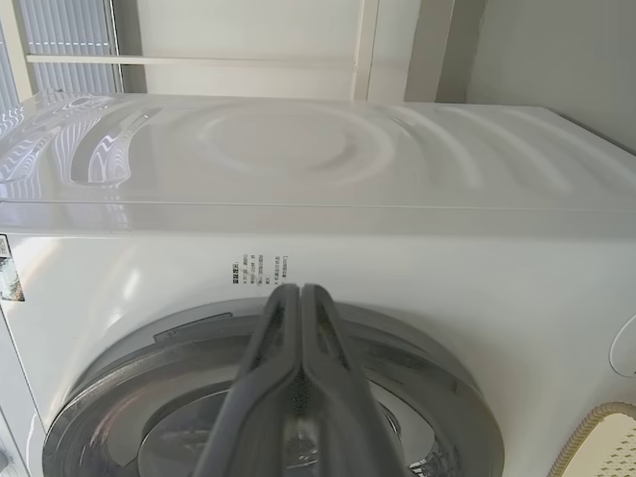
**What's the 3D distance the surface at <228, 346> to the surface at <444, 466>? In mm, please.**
Roughly 265 mm.

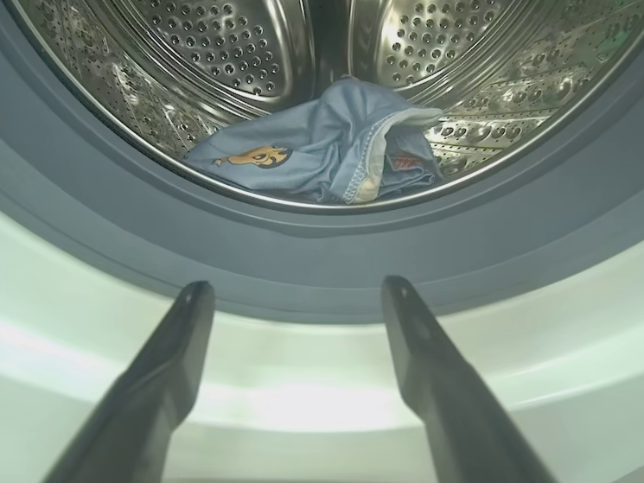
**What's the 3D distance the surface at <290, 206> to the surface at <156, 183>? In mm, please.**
Roughly 74 mm.

